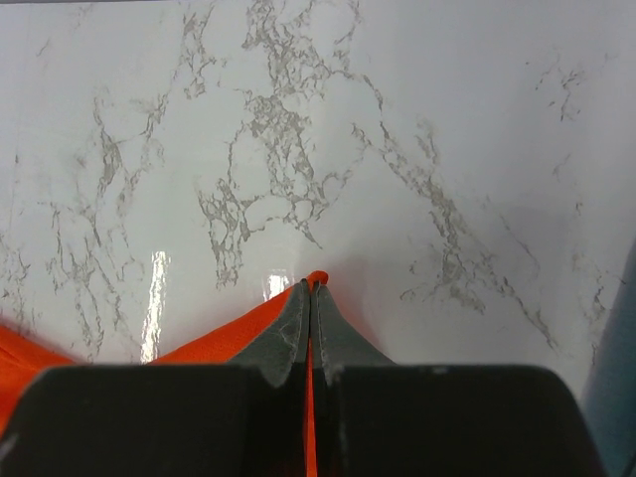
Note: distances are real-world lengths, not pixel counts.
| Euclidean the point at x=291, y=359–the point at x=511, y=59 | 14.3 cm. |
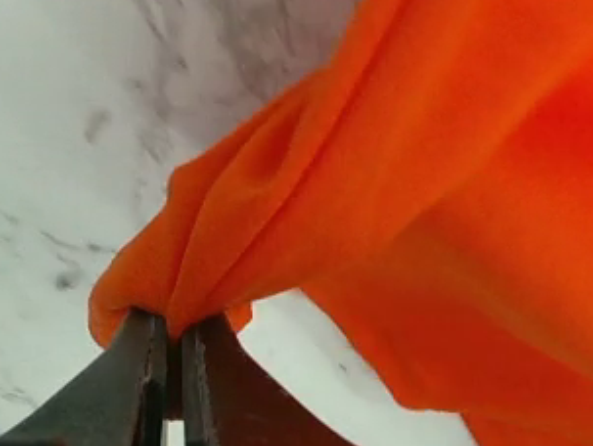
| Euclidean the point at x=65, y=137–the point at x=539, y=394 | 18.6 cm. |
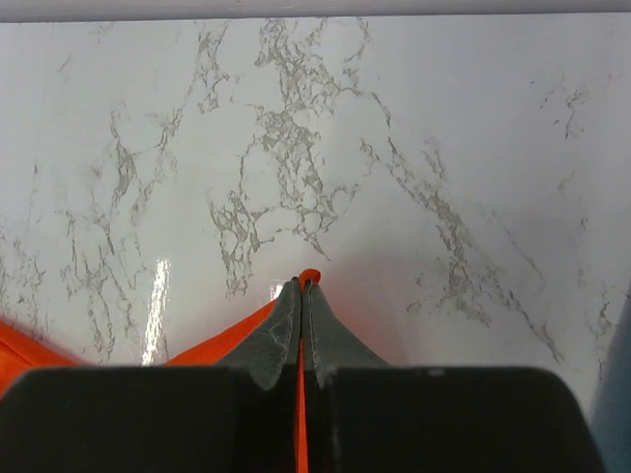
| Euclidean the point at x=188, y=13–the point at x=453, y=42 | 13.9 cm. |
